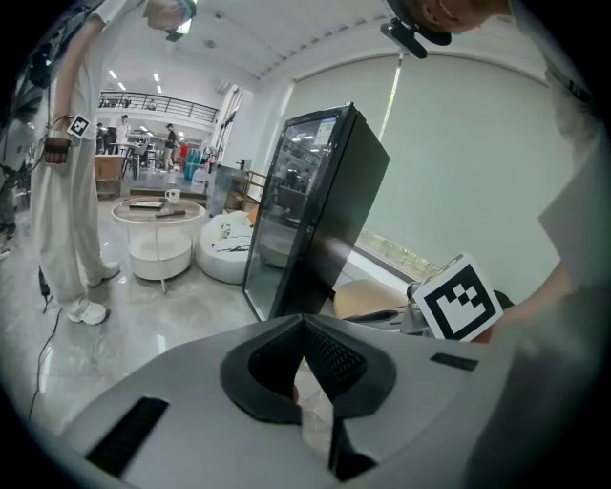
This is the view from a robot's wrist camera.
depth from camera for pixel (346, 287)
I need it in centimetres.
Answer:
Roughly 54.3 centimetres.
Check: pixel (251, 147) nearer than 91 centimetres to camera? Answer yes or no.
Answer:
No.
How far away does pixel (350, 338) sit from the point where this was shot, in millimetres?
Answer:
Roughly 70 millimetres.
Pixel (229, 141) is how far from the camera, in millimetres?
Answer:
Roughly 2861 millimetres.
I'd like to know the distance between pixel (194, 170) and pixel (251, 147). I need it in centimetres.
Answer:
Roughly 225.1 centimetres.
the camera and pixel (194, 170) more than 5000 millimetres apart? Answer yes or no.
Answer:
No.
